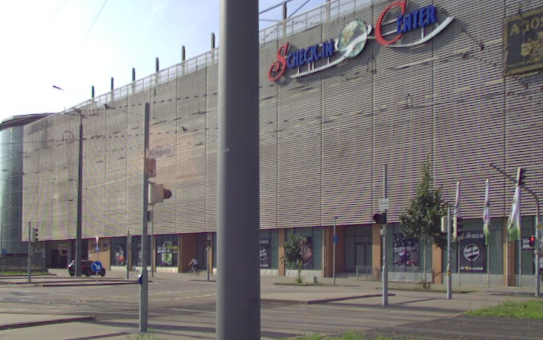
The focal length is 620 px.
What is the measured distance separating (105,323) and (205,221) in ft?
168

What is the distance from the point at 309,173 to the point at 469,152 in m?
15.1

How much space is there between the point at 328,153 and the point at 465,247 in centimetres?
1961

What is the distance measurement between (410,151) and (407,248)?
717cm

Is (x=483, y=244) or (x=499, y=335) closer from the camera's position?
(x=499, y=335)

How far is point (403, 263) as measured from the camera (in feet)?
159

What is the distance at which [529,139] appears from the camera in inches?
1689

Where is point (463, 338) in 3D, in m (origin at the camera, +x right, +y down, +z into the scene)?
(3.89, 3.34, 12.72)

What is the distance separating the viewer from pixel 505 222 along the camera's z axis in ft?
142

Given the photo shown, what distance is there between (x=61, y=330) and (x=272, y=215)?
47062 millimetres

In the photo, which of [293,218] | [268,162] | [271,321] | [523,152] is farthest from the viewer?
[268,162]

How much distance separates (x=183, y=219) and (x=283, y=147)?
54.6 feet

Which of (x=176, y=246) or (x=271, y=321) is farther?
(x=176, y=246)

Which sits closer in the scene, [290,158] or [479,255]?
[479,255]

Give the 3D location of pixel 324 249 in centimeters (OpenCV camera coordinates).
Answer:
(457, 673, 5415)

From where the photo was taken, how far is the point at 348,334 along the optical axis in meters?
13.2

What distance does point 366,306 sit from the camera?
21731 mm

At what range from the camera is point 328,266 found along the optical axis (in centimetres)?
5381

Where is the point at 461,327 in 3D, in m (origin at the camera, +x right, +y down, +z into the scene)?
(4.60, 3.73, 15.16)

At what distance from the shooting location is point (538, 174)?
137 feet

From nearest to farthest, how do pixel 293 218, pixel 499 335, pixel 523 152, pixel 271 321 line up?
pixel 499 335, pixel 271 321, pixel 523 152, pixel 293 218

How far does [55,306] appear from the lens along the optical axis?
20330 mm

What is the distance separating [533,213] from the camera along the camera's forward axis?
4155 centimetres
